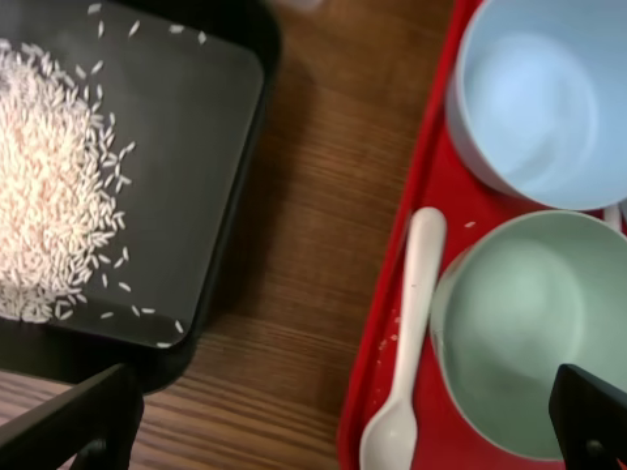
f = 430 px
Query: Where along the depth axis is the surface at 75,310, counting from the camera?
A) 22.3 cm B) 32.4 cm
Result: A) 22.3 cm
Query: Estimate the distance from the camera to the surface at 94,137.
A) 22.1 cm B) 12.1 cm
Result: A) 22.1 cm
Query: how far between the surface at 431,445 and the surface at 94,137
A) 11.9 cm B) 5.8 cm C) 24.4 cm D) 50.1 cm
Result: C) 24.4 cm
